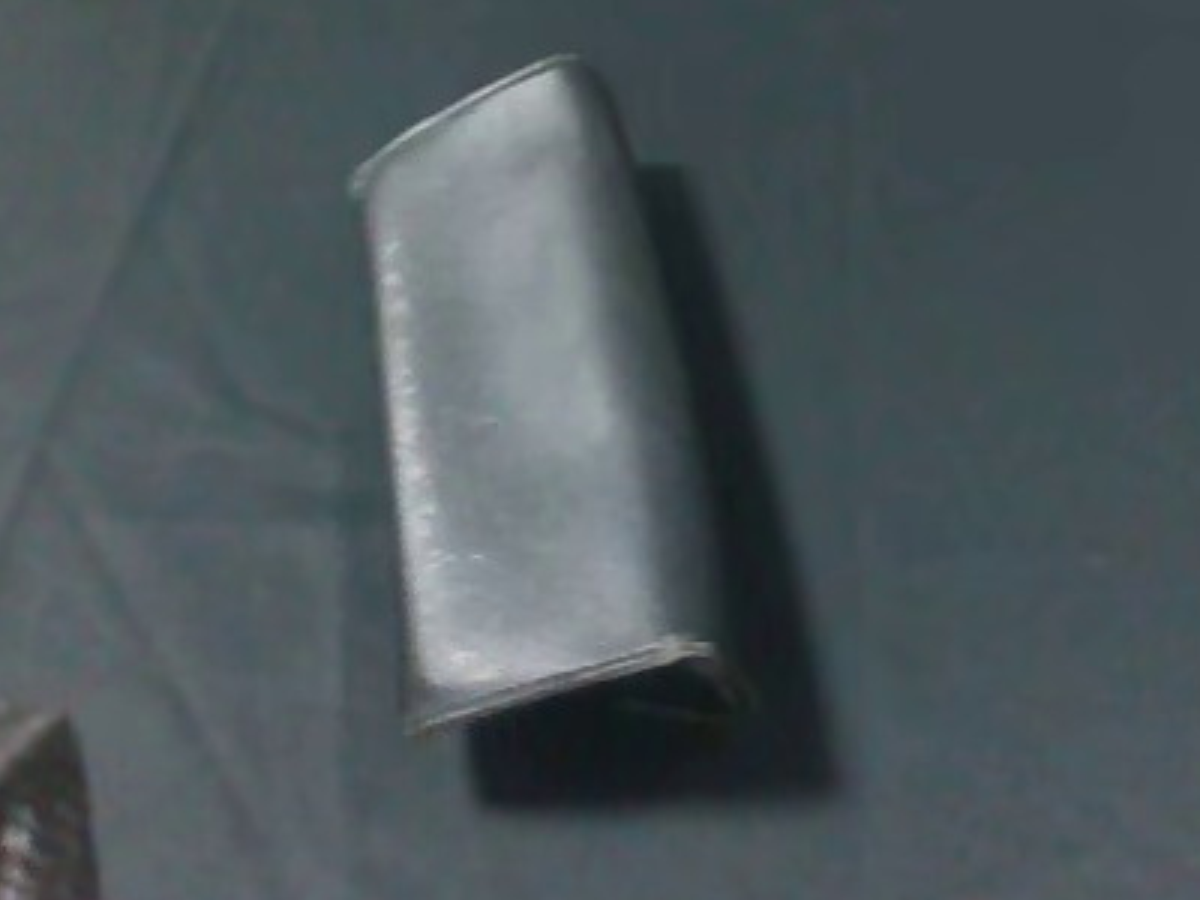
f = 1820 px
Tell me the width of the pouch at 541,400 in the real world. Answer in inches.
I'd put it at 2.8 in.
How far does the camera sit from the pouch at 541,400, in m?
I'd say 0.400 m.
